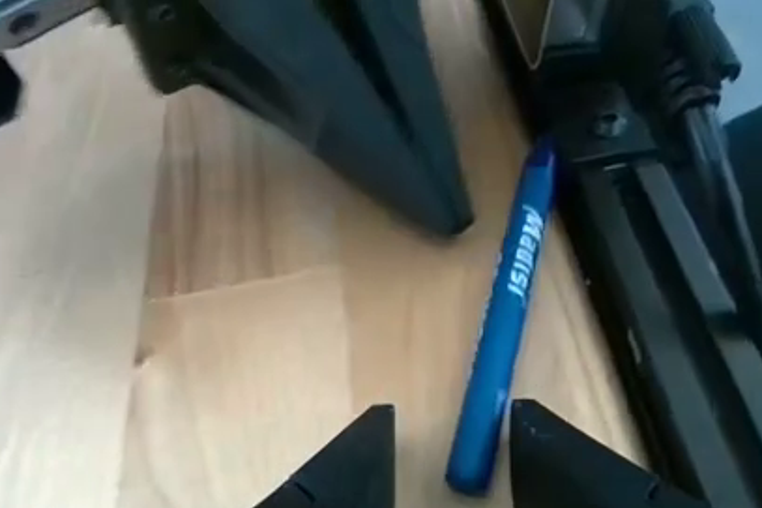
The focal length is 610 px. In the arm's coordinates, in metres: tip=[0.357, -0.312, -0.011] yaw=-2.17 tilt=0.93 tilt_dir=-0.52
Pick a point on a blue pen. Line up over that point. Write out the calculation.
Blue pen: at (512, 304)
Going straight down, the gripper lands at: (449, 443)
Gap right in the picture ≈ 0.014 m
Gap up in the picture ≈ 0.024 m
Picture right, in the arm's axes = (cos(yaw), sin(yaw)) = (cos(-2.17), sin(-2.17)) = (-0.564, -0.826)
Picture up, in the arm's axes = (-sin(yaw), cos(yaw)) = (0.826, -0.564)
Move = gap right · picture right + gap up · picture up = 0.014 · (-0.564, -0.826) + 0.024 · (0.826, -0.564) = (0.012, -0.025) m
Goal = tip + move = (0.357, -0.312) + (0.012, -0.025) = (0.369, -0.337) m
Distance to move = √(0.012² + (-0.025)²) = 0.028 m
Already lined up (within 0.02 m)? 0.028 ≥ 0.02, so no
